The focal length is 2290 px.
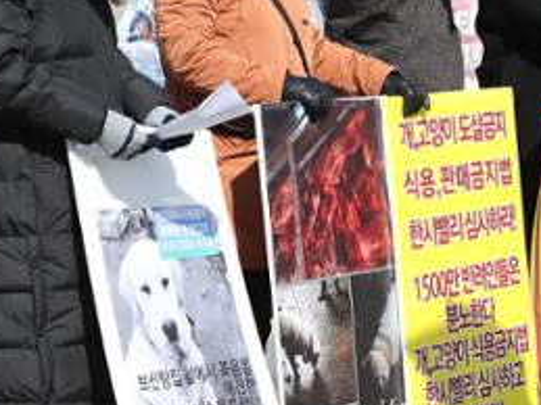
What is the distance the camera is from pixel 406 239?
6.92 meters

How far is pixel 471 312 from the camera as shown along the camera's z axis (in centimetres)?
719

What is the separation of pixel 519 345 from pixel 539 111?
88 cm

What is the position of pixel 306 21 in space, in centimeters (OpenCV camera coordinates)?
(10, -52, 662)

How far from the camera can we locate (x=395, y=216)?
688cm

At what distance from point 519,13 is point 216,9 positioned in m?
1.64

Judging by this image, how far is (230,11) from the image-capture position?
6.35m

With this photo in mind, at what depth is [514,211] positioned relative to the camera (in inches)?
292

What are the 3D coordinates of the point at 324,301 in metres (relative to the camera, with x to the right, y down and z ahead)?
(0.16, 0.28, 6.56)

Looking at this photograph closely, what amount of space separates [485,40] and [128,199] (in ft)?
8.10

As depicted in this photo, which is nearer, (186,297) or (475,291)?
(186,297)

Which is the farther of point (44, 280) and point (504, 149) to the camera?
point (504, 149)

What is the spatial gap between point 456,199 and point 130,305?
179 centimetres

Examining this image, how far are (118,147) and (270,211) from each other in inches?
34.9

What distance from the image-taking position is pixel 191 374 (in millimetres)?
5772

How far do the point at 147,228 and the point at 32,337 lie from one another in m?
0.41

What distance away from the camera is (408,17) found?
7089mm

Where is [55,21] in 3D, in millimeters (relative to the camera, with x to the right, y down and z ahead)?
(-536, -450, 5685)

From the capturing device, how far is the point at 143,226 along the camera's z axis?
226 inches

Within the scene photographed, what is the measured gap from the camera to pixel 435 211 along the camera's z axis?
705cm
